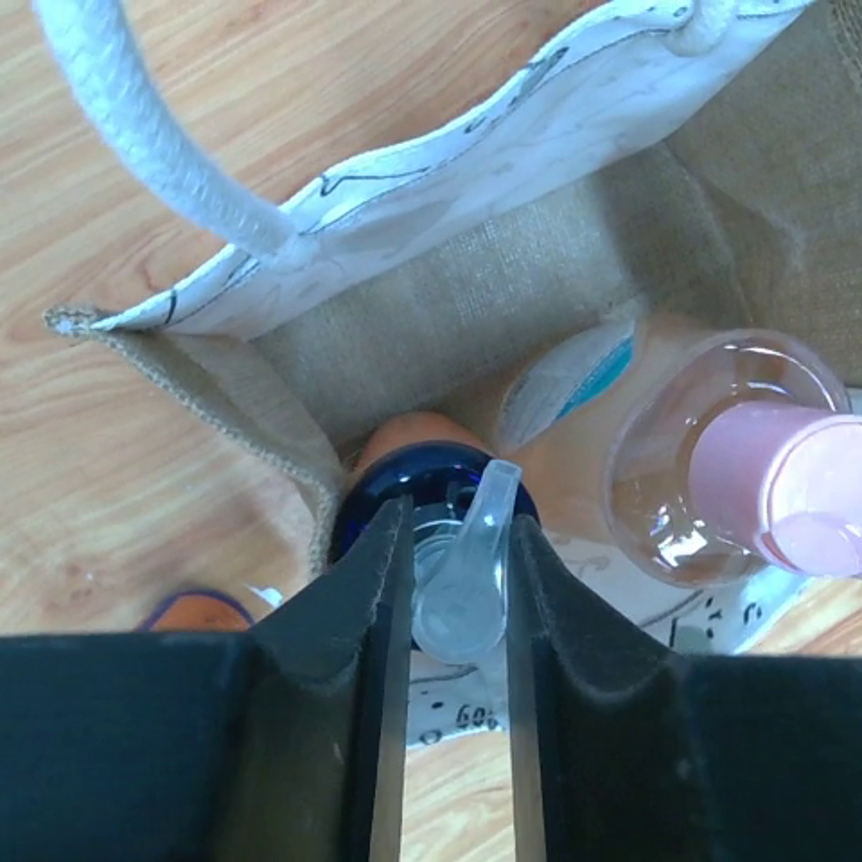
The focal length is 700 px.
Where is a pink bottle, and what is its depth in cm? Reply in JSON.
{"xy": [704, 453], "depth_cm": 14.0}
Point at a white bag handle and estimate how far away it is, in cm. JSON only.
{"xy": [87, 31], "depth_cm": 8.1}
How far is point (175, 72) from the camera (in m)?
0.285
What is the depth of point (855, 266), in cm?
21.9
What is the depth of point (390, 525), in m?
0.123
